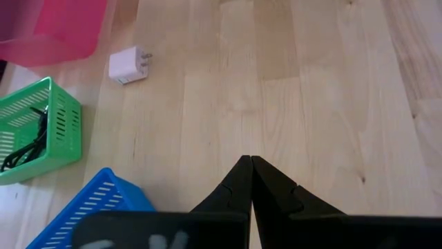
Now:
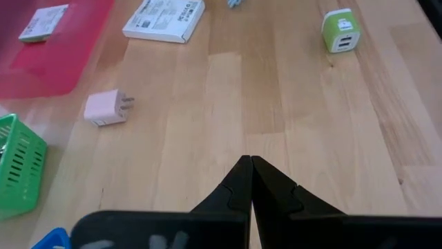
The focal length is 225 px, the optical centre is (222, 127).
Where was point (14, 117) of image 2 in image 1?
[49, 80]
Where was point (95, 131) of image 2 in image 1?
[121, 88]
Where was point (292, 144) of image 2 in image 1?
[307, 87]
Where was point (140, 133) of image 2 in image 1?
[161, 87]
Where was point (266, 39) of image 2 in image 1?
out of view
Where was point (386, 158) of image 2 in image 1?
[401, 94]
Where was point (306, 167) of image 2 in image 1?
[320, 107]
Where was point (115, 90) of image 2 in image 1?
[133, 48]
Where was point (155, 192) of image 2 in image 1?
[181, 139]
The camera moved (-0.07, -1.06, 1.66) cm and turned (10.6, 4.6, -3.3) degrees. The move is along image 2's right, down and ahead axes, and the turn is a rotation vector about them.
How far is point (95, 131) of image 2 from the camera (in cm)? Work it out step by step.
In image 1: (121, 88)
Lens distortion: small
With the camera's turn undone = (121, 88) rotated by (-10.6, -4.6, 3.3) degrees = (102, 123)
Disparity in y = 123 − 131 = -8 px, too small to triangulate
Depth by eye ≈ 29.5 cm
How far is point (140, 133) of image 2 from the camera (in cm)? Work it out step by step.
In image 1: (161, 87)
Lens distortion: small
With the camera's turn undone = (161, 87) rotated by (-10.6, -4.6, 3.3) degrees = (144, 125)
Disparity in y = 125 − 133 = -8 px, too small to triangulate
Depth by eye ≈ 27.9 cm
